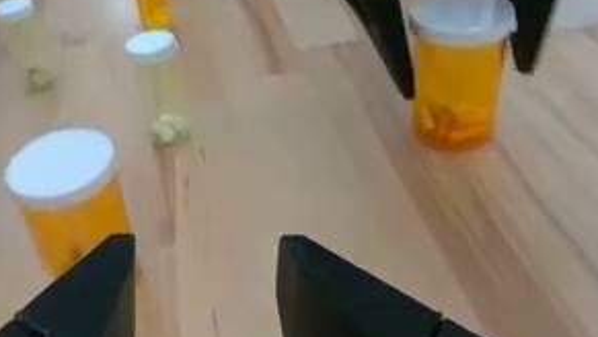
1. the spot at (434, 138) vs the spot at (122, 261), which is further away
the spot at (434, 138)
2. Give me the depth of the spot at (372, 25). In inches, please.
12.3 inches
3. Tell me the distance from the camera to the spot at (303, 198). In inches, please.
12.9 inches
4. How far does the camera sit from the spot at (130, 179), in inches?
13.7 inches
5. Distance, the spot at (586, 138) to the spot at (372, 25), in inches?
4.7 inches
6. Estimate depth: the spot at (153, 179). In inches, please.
13.7 inches
